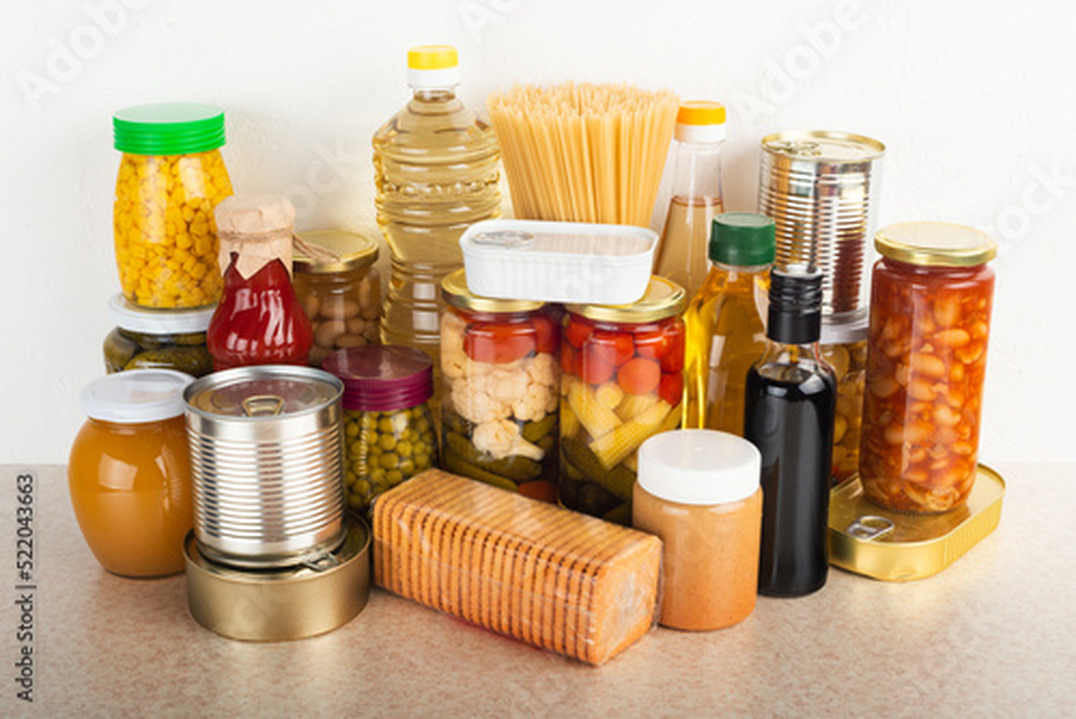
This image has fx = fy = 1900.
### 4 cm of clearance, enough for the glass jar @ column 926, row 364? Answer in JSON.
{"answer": false}

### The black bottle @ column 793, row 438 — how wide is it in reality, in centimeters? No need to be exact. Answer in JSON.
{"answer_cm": 5}

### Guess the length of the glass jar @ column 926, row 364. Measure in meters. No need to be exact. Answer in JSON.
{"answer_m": 0.18}

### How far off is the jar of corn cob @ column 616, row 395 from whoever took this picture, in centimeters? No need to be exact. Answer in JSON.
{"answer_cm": 117}

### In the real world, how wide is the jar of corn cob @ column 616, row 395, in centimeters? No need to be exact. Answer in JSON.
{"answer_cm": 7}

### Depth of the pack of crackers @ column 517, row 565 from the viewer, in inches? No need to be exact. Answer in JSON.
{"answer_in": 44}

